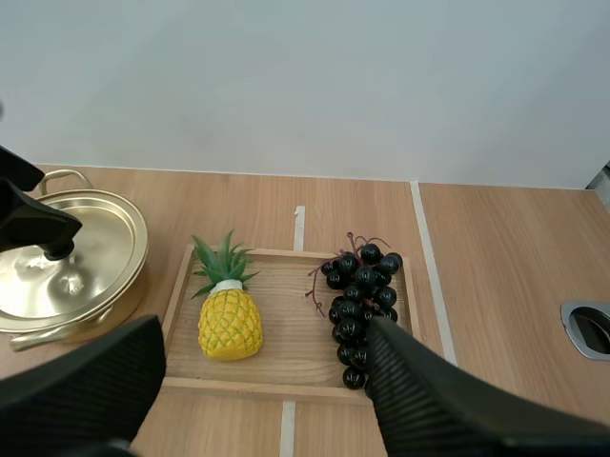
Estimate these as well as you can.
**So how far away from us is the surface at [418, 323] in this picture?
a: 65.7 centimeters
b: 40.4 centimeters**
b

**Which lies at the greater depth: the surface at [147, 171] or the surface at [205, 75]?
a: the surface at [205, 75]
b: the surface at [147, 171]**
b

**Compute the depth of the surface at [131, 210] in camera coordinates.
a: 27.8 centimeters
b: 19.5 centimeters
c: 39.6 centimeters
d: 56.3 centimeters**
c

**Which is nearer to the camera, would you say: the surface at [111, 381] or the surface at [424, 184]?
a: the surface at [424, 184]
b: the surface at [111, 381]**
b

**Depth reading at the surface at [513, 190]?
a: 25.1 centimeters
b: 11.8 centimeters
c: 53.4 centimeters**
c

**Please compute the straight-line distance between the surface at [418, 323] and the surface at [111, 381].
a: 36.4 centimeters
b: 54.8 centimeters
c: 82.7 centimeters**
a

